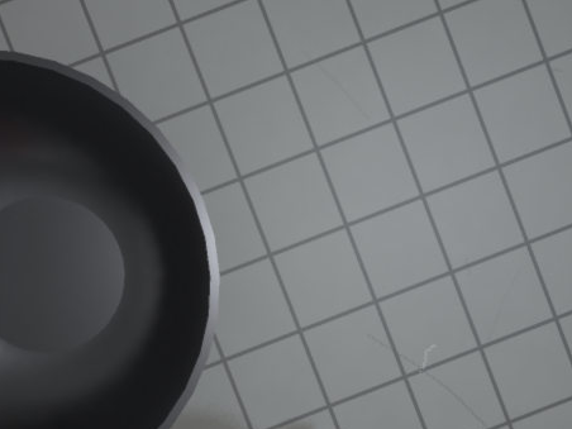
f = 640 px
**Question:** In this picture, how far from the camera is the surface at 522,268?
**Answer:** 25.4 cm

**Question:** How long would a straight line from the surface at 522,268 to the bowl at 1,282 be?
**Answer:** 20.9 cm

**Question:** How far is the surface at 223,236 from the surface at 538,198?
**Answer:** 12.9 cm

